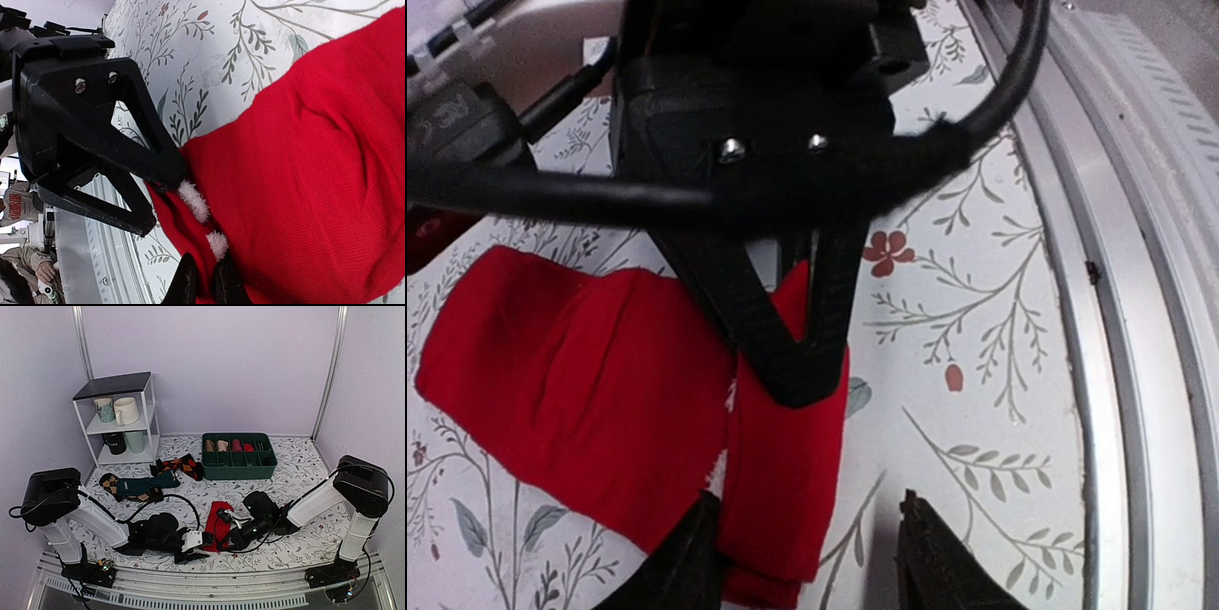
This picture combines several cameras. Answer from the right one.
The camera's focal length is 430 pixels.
* **the spot at pixel <562, 467> distance to camera:** 11.8 centimetres
* **the spot at pixel <780, 146> or the metal rail @ <1130, 316> nearer camera:** The spot at pixel <780, 146>
* **the spot at pixel <654, 375> depth:** 12.6 centimetres
